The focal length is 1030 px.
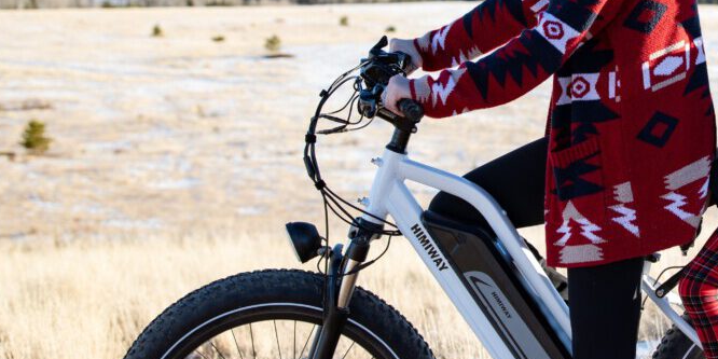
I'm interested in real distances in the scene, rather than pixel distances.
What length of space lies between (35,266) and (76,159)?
15.5 metres

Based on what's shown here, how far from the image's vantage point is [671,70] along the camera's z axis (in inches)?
100

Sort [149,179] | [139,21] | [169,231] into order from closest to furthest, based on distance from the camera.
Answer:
[169,231]
[149,179]
[139,21]

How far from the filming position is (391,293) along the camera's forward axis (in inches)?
263

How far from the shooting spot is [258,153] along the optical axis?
24.5 m

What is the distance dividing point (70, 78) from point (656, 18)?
35.1 m

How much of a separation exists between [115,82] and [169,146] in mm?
10203

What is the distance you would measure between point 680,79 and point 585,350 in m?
0.75

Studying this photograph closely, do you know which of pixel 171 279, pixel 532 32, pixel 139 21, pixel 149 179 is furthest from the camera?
pixel 139 21

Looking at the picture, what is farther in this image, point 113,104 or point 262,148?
point 113,104

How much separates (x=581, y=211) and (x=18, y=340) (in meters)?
3.71

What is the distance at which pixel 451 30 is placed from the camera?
3127mm

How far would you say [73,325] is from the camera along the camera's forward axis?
564cm

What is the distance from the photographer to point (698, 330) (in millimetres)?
2780

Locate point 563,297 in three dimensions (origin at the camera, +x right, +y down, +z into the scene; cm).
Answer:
(59, 34, 294)

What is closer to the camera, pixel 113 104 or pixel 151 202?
pixel 151 202

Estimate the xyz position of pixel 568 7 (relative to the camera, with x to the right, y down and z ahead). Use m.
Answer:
(0.50, -0.41, 2.46)

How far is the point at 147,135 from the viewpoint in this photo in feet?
88.3

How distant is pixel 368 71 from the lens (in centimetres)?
277

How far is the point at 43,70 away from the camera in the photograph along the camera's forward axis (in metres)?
37.5

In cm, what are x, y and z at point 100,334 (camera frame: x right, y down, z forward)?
(-134, 81, 544)

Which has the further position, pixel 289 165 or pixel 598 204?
pixel 289 165

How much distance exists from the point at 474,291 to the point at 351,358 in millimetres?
2007
